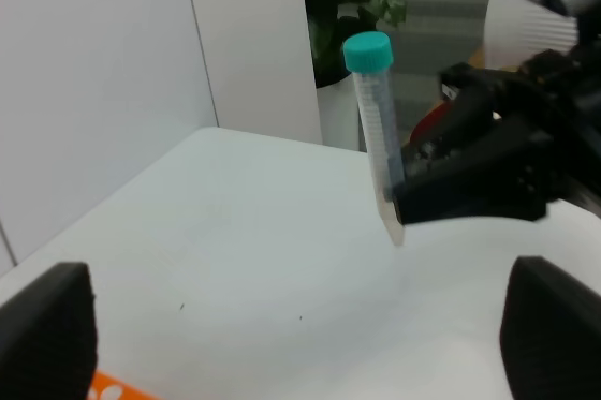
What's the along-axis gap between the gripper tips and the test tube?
6.6 in.
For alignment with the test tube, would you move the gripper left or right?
Hmm, right.
